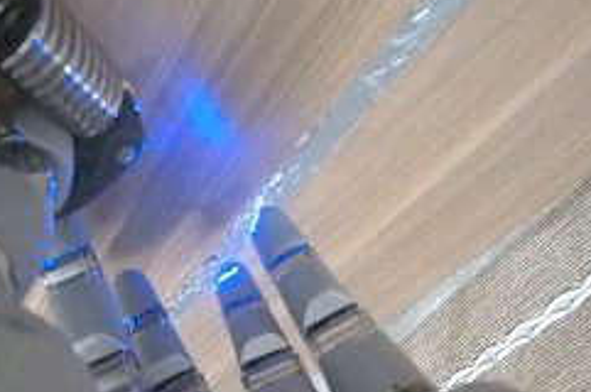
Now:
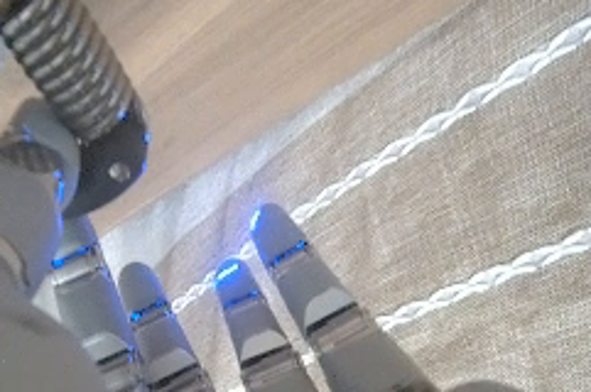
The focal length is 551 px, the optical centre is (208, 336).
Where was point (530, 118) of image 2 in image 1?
out of view
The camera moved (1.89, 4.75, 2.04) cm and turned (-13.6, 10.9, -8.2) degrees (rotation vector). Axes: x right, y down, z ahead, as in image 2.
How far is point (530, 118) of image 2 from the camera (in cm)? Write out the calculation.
Match in image 1: out of view, so can't triangulate
Estimated depth ≈ 30.8 cm
